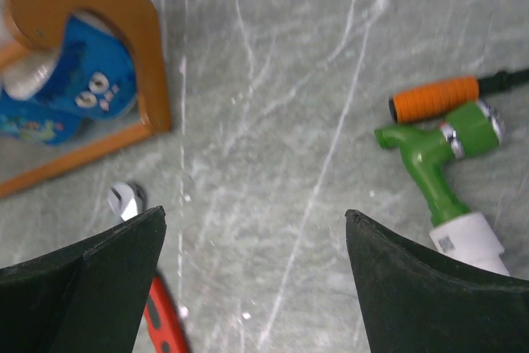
Question: If the green tap @ x=468, y=135 were shoved to the right across the picture, would it head toward the middle or the edge?
Answer: The edge

Question: Which side border of the image, left or right, has more space between it and the green tap @ x=468, y=135?
Answer: Left

